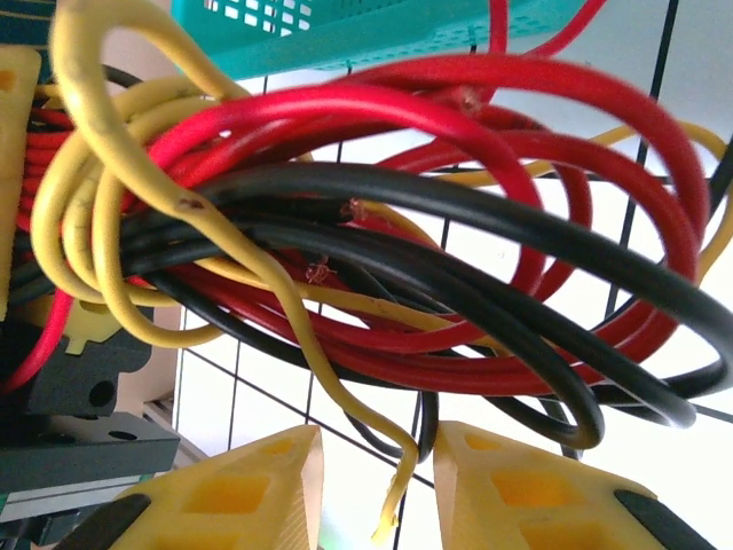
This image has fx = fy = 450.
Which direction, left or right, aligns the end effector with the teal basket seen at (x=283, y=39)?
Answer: left
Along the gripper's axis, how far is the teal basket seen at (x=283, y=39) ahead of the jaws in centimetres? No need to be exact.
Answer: 18
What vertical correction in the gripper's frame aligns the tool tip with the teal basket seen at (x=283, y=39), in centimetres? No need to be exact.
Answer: up 8
